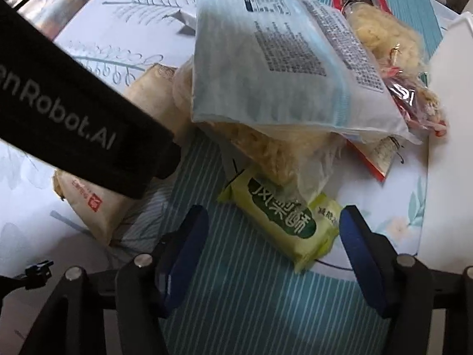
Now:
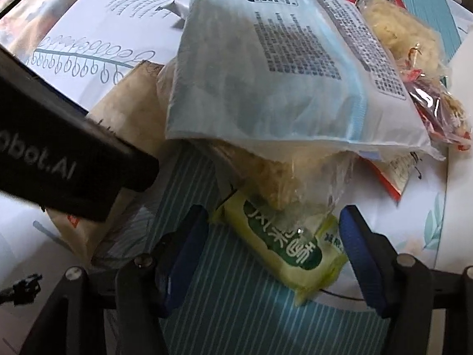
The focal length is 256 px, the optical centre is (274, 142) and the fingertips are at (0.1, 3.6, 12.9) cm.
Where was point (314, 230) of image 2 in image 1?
[308, 203]
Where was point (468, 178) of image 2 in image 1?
[446, 161]
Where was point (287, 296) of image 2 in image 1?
[288, 265]
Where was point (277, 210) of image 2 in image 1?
[277, 185]
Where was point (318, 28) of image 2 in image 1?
[308, 34]
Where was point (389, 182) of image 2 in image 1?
[373, 166]
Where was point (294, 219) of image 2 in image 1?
[291, 193]
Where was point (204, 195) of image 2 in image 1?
[212, 179]
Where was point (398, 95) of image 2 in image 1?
[377, 89]
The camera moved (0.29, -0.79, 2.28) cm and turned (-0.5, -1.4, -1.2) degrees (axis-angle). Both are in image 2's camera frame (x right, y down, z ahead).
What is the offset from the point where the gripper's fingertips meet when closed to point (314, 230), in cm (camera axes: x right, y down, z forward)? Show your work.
Match in image 1: (308, 203)
Lens distortion: too large to triangulate
Estimated depth: about 11.4 cm
Right of the camera: about 1.9 cm
Down from the camera: about 4.1 cm
From the fingertips = (right, down, depth) - fingertips = (1.9, 4.1, 11.4) - (0.1, 3.6, 12.9) = (1.8, 0.5, -1.5) cm
Between the fingers? yes
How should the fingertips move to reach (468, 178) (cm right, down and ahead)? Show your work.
Match in image 1: (446, 161)
Lens distortion: too large to triangulate
Estimated depth: about 12.4 cm
Right of the camera: about 12.1 cm
Down from the camera: about 2.2 cm
From the fingertips = (right, down, depth) - fingertips = (12.1, 2.2, 12.4) - (0.1, 3.6, 12.9) = (12.0, -1.4, -0.5) cm
Between the fingers? no
